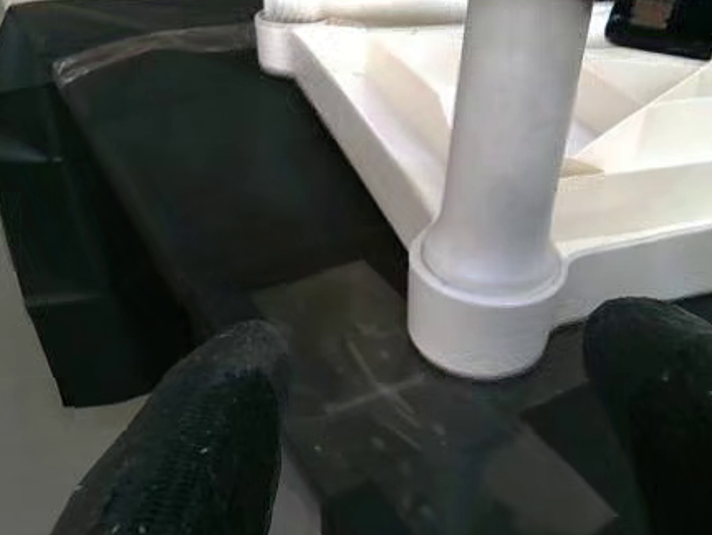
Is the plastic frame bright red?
No, it's white.
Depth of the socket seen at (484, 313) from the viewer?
It's 8.5 in away.
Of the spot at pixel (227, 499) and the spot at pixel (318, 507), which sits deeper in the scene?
It's the spot at pixel (318, 507).
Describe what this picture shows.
A white plastic frame with round posts standing in its corner sockets rests on a dark surface, with two dark gripper fingers at the bottom of the view.
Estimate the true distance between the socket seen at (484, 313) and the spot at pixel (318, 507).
3.1 in
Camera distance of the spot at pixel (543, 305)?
I'd estimate 8.6 in.
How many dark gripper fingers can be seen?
Two.
